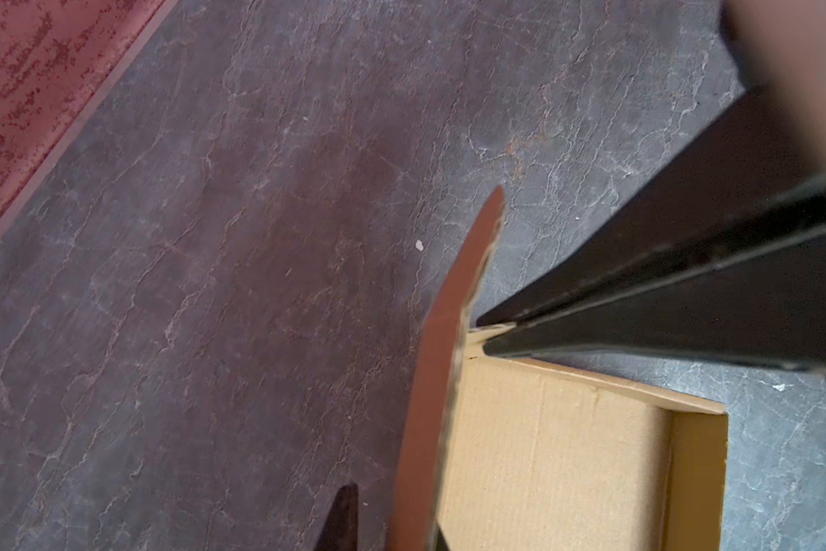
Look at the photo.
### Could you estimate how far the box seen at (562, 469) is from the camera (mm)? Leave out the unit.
249

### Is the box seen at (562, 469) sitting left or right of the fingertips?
right

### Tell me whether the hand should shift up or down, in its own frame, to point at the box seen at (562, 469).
down

